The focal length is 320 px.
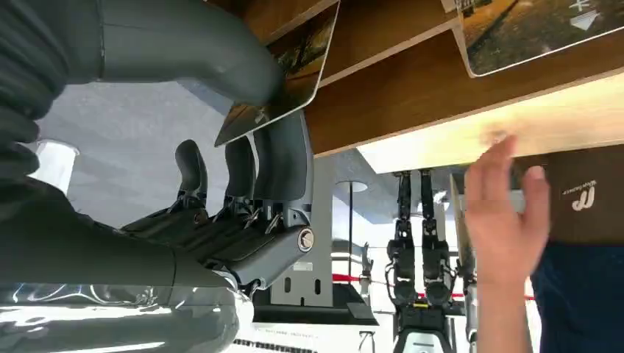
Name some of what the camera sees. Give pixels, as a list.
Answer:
- card [284, 81]

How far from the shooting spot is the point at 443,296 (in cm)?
174.8

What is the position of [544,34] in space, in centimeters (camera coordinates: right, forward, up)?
(6.0, 8.2, 3.8)

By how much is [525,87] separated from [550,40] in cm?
2.5

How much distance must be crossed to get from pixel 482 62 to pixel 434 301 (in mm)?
1910

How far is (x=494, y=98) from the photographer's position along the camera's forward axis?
0.109 meters

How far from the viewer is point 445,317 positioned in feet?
5.634

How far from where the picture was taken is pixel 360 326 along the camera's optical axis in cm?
100.4

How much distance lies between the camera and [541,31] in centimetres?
8.2

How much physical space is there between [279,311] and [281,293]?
2.16 inches

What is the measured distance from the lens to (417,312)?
1.733 meters

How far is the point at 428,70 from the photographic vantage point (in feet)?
0.434

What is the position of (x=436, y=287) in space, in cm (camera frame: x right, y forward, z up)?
(69.5, 177.6, -61.3)

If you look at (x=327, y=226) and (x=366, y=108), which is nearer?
(x=366, y=108)

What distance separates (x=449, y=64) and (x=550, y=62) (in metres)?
0.034

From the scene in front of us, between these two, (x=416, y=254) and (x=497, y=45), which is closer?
(x=497, y=45)

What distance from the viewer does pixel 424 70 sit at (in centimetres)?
13.4

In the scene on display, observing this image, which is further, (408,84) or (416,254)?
(416,254)
